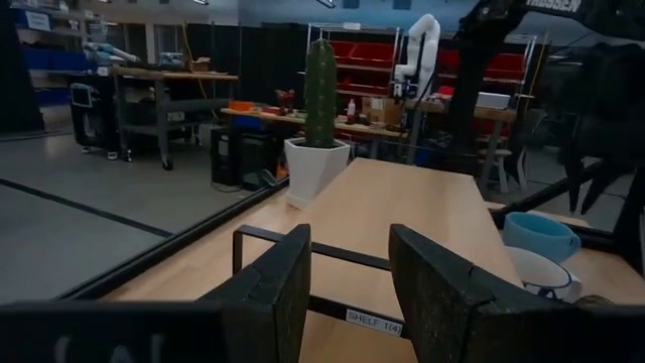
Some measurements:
To point the jaws dead-on at the white mug at 549,281, how much should they move horizontally and vertically in the end effector's frame? I need it in meters. Answer: 0.218 to the right, 0.149 down
What is the distance that the fingertips are from the blue mug at 538,240? I need it in meters. Just the number. Answer: 0.446
How far to go forward till I'm level with the white mug at 549,281? I need it in meters. Just the number. Answer: 0.179
